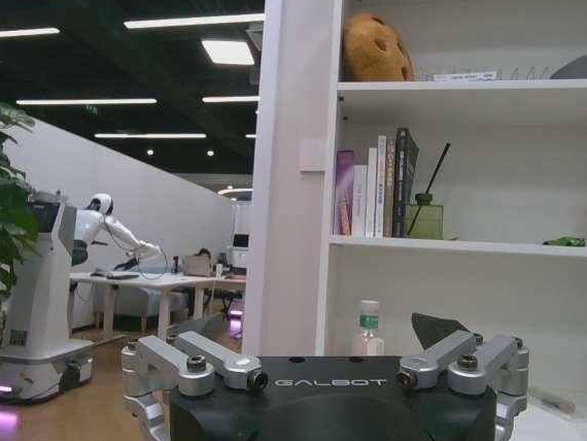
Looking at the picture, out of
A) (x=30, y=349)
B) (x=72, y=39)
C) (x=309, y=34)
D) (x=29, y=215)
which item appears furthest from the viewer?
(x=72, y=39)

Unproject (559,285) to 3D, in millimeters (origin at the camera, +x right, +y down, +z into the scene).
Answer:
(663, 163, 987)

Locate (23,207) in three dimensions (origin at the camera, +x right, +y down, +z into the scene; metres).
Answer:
(-1.370, -0.065, 2.034)

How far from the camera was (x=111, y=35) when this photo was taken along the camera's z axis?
15.924 feet

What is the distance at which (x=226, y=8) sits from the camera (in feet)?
15.74

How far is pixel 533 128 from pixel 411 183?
1.142ft

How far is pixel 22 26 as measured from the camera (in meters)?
4.80

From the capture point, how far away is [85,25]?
4673 mm

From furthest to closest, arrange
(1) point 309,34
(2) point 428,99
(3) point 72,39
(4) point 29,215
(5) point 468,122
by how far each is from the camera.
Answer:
1. (3) point 72,39
2. (4) point 29,215
3. (1) point 309,34
4. (5) point 468,122
5. (2) point 428,99

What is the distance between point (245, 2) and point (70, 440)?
14.624 ft

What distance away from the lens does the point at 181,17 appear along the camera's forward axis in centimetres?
466.4

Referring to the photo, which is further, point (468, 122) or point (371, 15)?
point (468, 122)

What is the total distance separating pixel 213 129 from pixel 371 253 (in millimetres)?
6041

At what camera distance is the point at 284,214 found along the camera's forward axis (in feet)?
3.76

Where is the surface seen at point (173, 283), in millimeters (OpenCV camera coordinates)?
(-950, 501, 3179)

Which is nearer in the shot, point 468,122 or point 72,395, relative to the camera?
point 468,122

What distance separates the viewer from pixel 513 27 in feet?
3.46

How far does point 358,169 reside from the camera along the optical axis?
36.60 inches

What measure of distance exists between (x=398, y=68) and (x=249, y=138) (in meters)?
5.75

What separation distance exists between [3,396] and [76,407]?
17.11 inches

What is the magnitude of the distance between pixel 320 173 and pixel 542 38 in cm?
66.9

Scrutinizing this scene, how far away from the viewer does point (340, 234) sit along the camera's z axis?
92.9 centimetres

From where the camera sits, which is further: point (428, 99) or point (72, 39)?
point (72, 39)
